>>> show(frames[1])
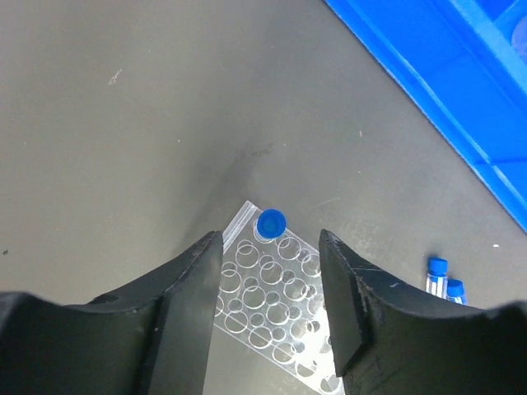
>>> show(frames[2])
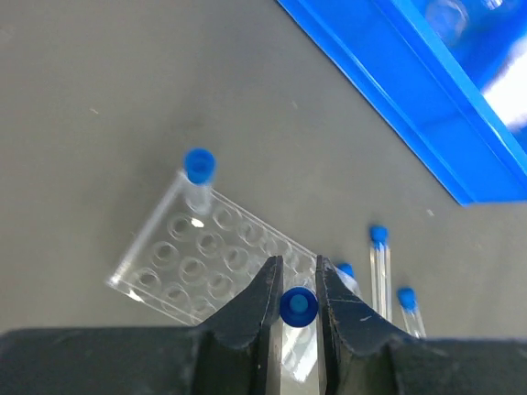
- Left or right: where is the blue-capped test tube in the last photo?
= right
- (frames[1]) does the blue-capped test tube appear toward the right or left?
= right
